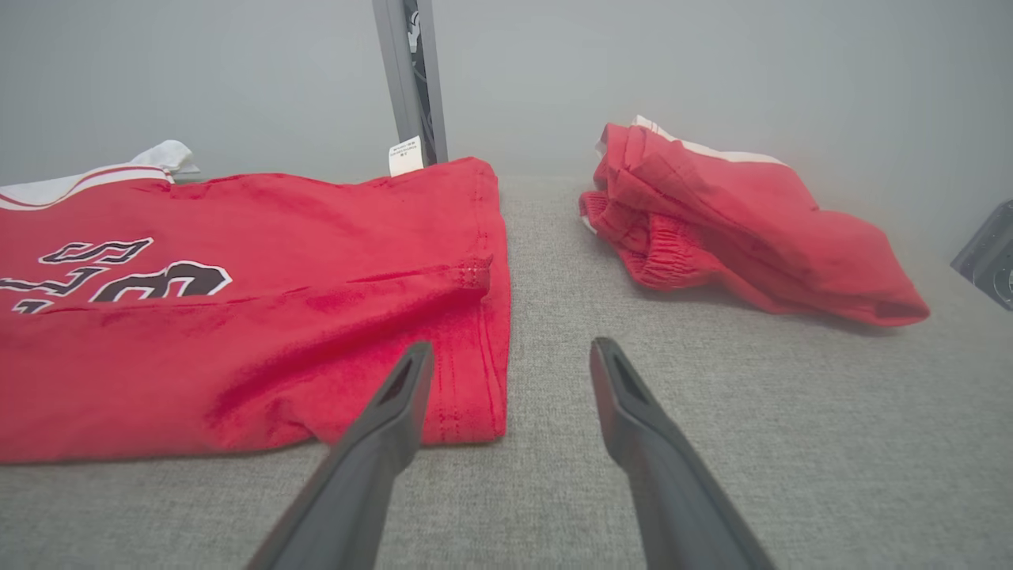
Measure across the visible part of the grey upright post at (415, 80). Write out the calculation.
True size: about 7.0 cm
Edge pixels: (387, 84), (438, 78)
Size in pixels = sqrt((438 - 387)^2 + (84 - 78)^2) = 51 px
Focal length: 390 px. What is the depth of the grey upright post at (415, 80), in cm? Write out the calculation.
Distance = focal length * true size / size in pixels = 390 * 7.0 / 51 = 53.5 cm
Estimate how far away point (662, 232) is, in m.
0.186
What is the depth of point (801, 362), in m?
0.169
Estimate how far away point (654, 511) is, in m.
0.069
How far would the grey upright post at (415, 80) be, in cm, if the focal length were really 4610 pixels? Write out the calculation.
Distance = focal length * true size / size in pixels = 4610 * 7.0 / 51 = 632.7 cm
